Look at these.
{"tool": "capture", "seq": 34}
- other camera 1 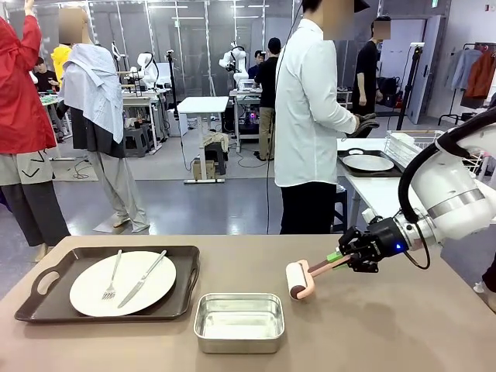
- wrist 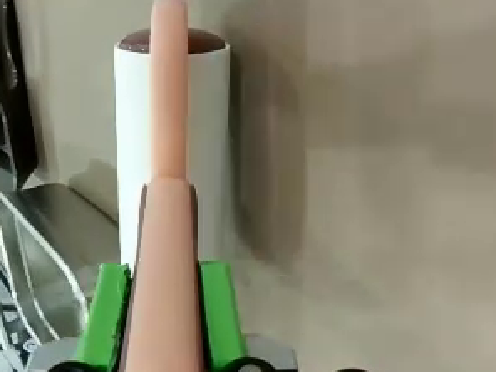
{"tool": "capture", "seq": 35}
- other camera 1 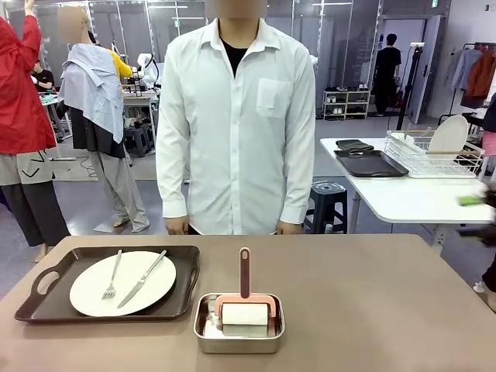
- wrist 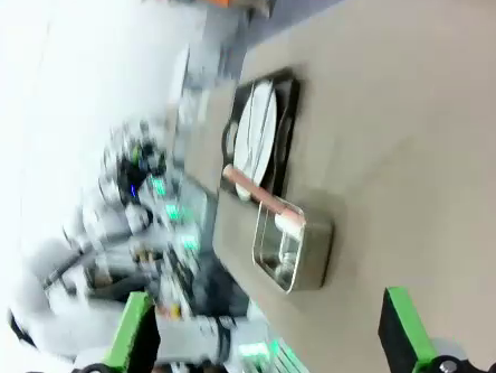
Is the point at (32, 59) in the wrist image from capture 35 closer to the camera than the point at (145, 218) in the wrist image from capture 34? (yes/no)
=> no
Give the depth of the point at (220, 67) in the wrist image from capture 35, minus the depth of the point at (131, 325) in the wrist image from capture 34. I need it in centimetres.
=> 538.2
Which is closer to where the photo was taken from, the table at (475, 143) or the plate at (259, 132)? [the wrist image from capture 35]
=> table
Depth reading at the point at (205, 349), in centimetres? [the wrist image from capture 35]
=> 100.6
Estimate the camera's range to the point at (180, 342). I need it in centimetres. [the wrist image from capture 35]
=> 98.3
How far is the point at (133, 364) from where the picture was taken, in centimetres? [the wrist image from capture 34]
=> 11.2
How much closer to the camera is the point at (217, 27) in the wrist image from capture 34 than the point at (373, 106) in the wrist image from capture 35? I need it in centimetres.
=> 27.4
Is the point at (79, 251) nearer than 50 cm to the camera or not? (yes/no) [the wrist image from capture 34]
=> yes
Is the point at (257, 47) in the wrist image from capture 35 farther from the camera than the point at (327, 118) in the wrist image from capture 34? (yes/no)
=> yes
